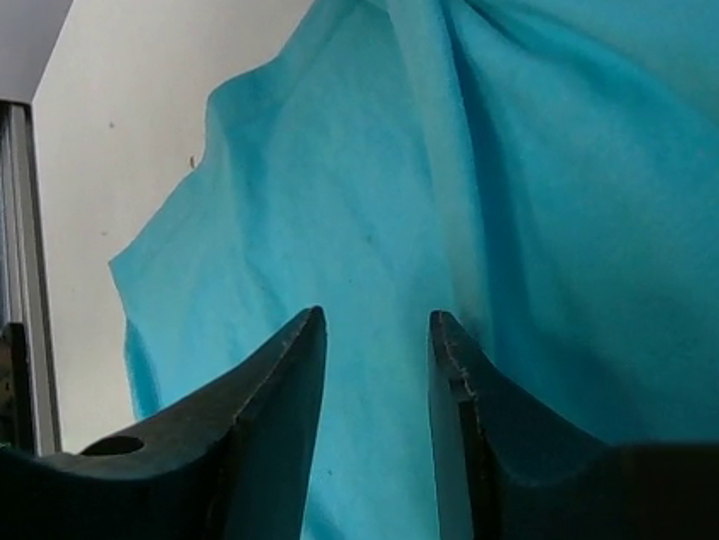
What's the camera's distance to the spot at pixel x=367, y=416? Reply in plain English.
0.194 m or so.
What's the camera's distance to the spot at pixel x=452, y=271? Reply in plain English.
0.166 m or so.
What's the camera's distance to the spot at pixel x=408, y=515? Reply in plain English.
0.178 m or so.
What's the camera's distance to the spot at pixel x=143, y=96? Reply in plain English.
0.366 m or so.
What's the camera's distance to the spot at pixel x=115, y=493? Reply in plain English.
0.047 m or so.
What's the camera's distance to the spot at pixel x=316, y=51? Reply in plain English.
0.231 m or so.
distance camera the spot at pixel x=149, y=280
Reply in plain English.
Its depth is about 0.321 m.
